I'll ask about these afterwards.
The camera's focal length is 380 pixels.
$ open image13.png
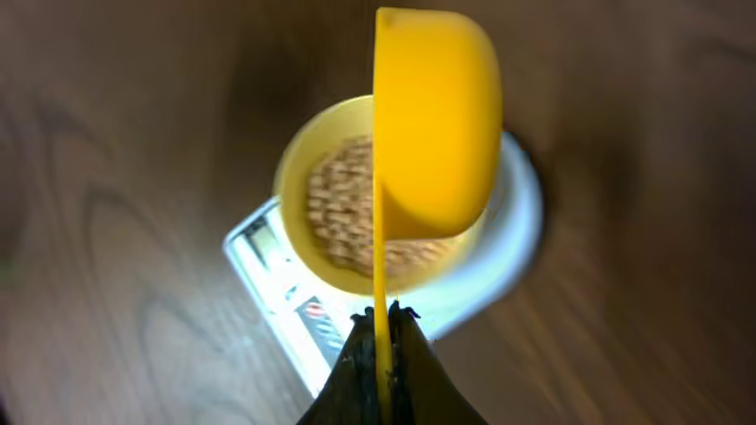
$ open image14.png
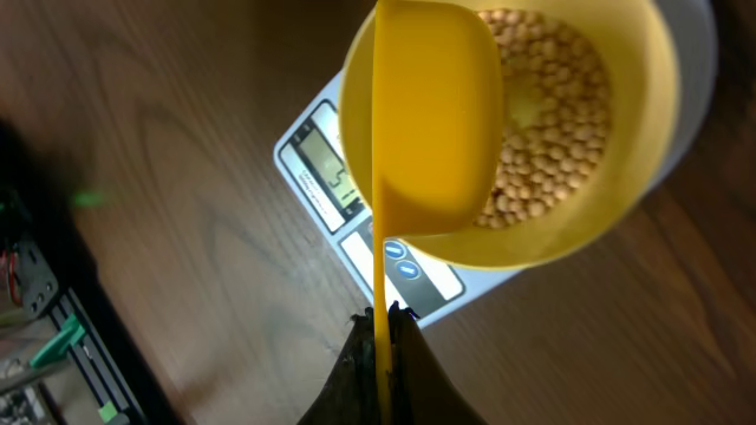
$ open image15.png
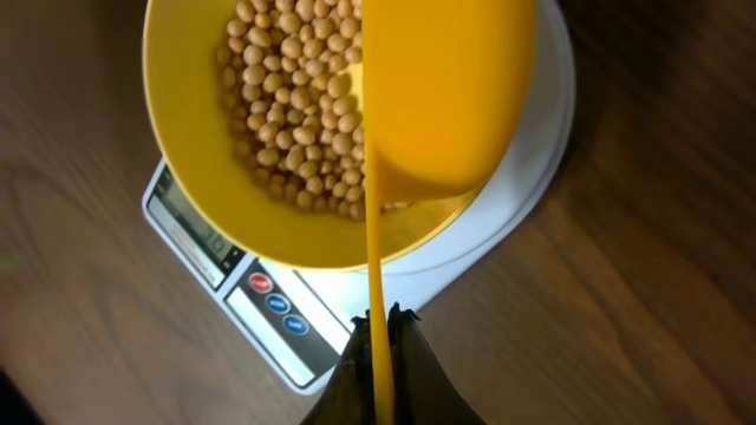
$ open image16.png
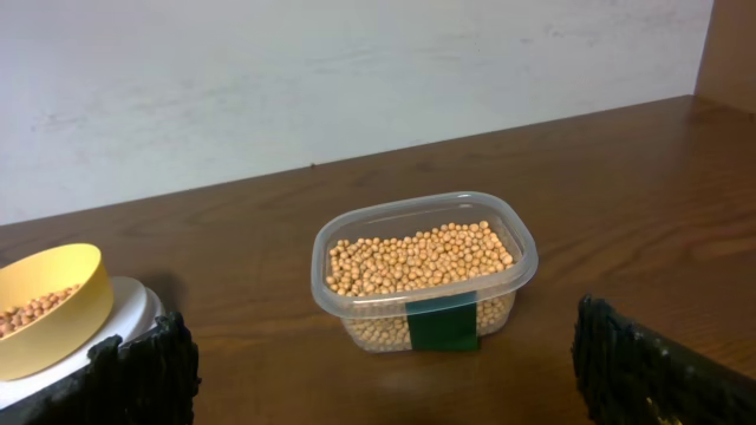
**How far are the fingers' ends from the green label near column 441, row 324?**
Roughly 17.7 centimetres

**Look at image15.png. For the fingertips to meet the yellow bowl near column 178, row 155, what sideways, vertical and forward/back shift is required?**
Left 6.6 centimetres; up 3.5 centimetres; forward 5.3 centimetres

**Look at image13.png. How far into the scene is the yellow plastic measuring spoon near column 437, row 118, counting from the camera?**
Roughly 9.9 centimetres

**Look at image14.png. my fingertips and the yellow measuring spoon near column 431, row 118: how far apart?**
Roughly 6.2 centimetres

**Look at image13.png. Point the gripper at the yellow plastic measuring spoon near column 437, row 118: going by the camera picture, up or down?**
Up

